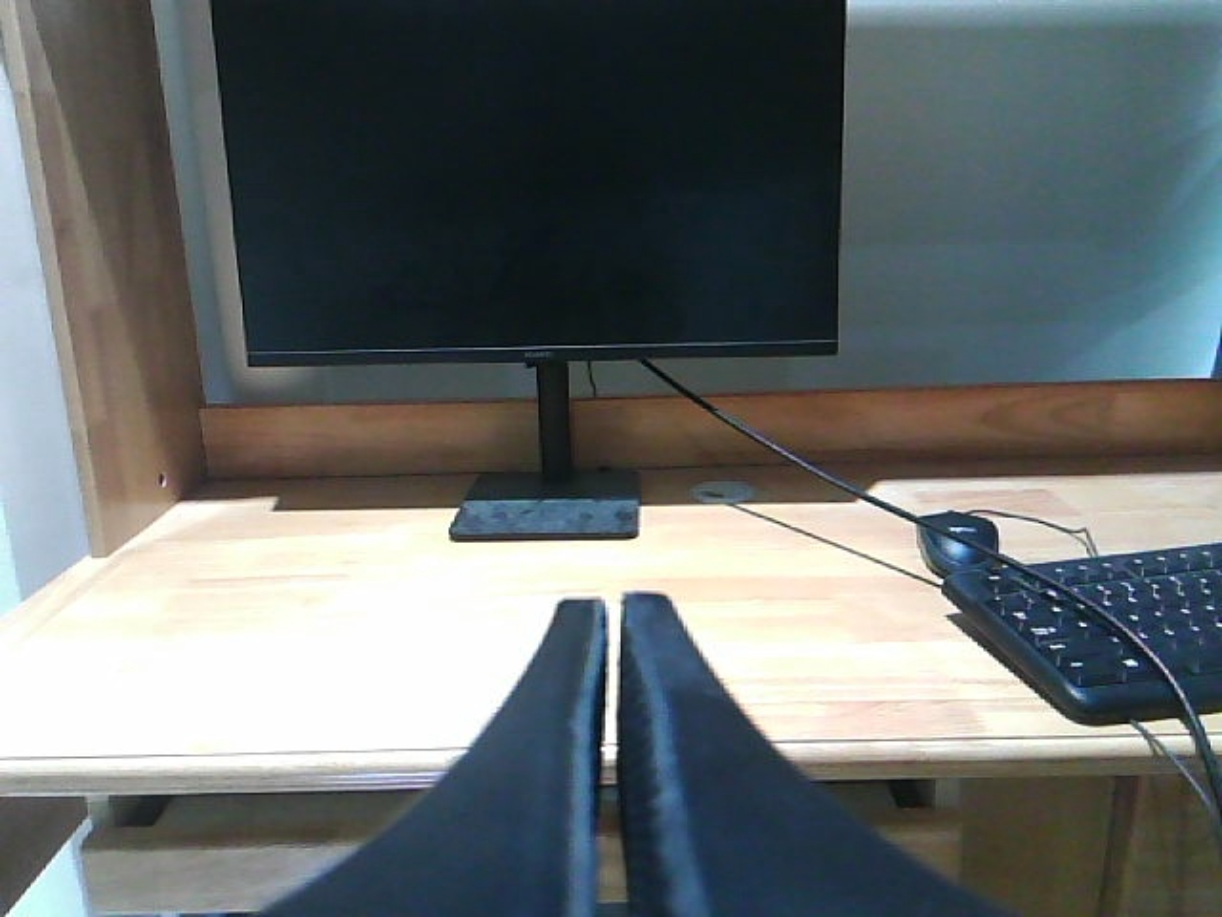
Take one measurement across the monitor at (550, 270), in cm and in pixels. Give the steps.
True size ≈ 54.8 cm
Edges: (237, 270), (837, 270)
Size in the image = 837 − 237 = 600 px
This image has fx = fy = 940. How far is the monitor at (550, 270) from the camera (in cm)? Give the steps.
Depth = focal length × true size ÷ size in the image = 940 × 54.8 ÷ 600 = 85.9 cm
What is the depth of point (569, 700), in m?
0.088
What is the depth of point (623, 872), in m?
0.589
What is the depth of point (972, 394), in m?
1.060
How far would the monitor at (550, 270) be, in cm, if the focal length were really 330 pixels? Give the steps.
Depth = focal length × true size ÷ size in the image = 330 × 54.8 ÷ 600 = 30.1 cm
